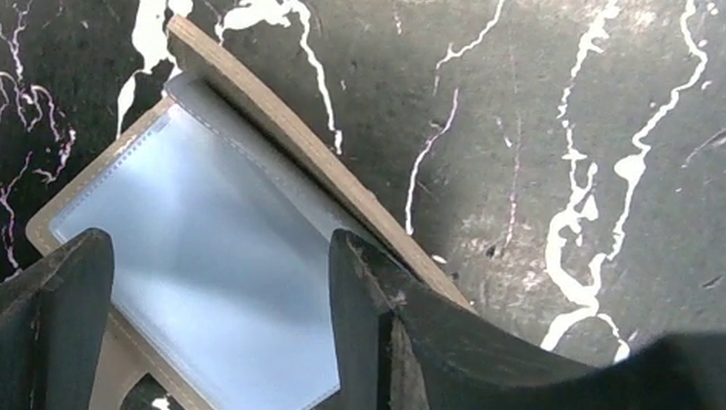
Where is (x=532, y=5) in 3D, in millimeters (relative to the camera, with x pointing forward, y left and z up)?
(186, -45, 54)

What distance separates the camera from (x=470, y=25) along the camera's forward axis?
0.187 metres

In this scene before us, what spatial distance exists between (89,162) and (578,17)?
0.149 m

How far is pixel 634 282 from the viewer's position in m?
0.204

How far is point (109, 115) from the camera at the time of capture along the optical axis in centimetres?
19.6

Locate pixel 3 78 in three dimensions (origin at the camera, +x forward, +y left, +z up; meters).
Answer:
(0.194, 0.114, 0.040)

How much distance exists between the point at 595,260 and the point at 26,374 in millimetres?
161

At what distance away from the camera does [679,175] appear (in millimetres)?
196

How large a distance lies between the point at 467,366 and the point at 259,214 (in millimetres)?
130

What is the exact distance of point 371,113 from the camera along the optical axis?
19.4 centimetres

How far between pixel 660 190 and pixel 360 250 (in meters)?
0.108

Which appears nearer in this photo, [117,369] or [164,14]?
[164,14]

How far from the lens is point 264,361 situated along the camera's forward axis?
0.207 metres

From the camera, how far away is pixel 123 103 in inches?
7.68

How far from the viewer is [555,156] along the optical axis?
0.195m

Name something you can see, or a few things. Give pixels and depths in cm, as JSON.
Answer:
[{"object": "card holder", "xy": [213, 266], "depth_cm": 19.9}]

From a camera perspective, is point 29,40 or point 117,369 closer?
point 29,40
